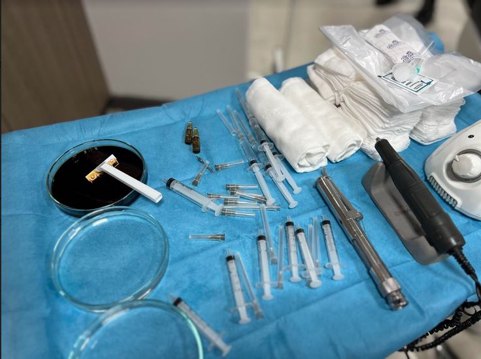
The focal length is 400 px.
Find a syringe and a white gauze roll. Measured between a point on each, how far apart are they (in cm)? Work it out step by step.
Syringe: pixel (253, 164), depth ≈ 40.0 cm
White gauze roll: pixel (287, 126), depth ≈ 39.7 cm
Gap across the image ≈ 5.0 cm
Depth gap = 40.0 − 39.7 = 0.3 cm
Total distance = √(gap across the image² + depth gap²) = √(5.0² + 0.3²) = 5.0 cm
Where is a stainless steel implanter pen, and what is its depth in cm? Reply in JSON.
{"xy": [360, 241], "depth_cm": 34.6}
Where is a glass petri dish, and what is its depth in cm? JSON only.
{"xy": [109, 258], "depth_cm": 34.2}
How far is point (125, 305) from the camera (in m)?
0.318
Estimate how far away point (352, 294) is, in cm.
32.7
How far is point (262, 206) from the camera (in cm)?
37.7
